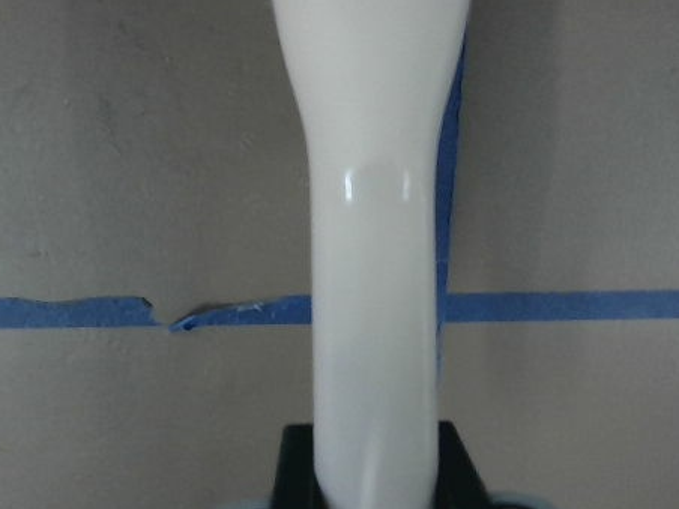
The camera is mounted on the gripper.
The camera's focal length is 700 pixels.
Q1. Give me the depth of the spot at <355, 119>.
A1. around 0.129 m

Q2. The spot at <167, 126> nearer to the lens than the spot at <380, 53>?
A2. no

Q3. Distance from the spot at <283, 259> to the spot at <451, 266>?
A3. around 0.050 m

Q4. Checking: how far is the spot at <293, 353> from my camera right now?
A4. around 0.216 m

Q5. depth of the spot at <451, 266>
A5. around 0.209 m

